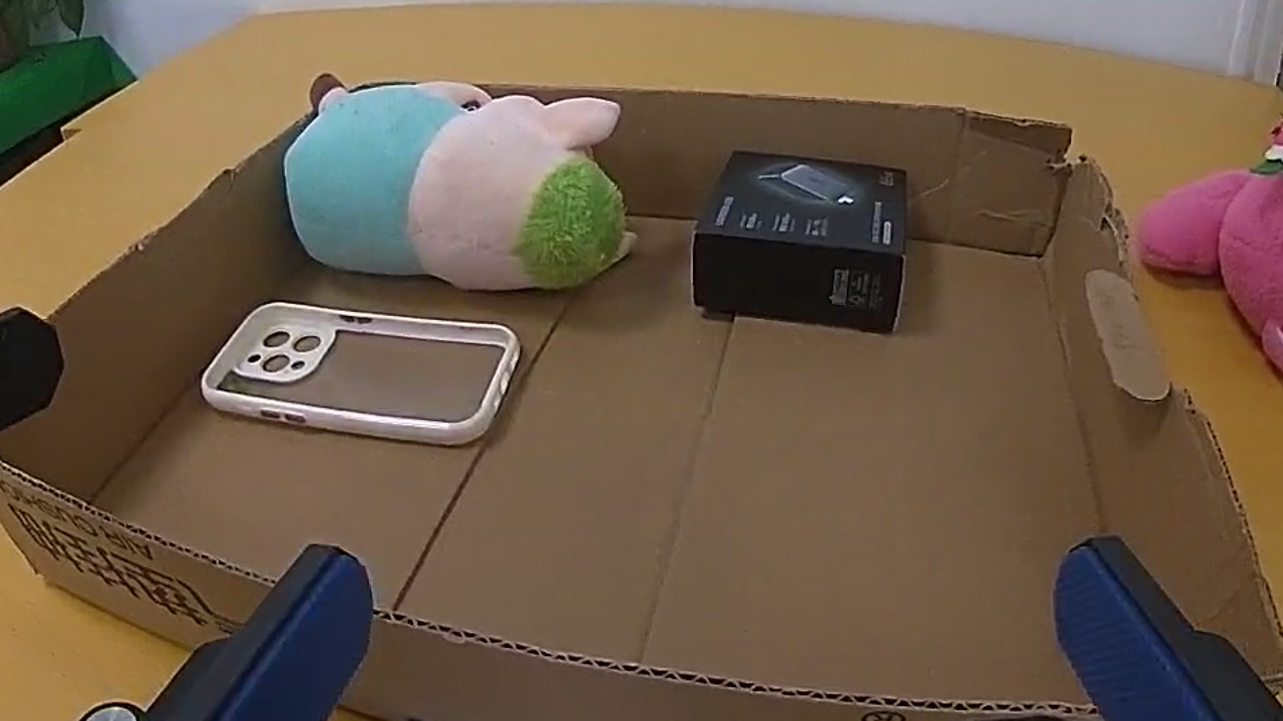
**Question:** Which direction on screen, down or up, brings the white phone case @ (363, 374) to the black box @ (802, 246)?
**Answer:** up

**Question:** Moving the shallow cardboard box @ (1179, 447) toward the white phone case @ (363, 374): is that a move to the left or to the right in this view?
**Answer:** left

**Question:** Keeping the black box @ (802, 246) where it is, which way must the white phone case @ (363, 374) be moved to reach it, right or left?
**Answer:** right

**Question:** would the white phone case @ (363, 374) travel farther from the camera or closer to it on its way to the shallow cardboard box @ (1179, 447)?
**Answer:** closer

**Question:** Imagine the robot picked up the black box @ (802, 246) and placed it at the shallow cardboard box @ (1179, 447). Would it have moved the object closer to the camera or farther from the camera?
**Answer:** closer

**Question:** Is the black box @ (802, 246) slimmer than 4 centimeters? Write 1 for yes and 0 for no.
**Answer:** 0

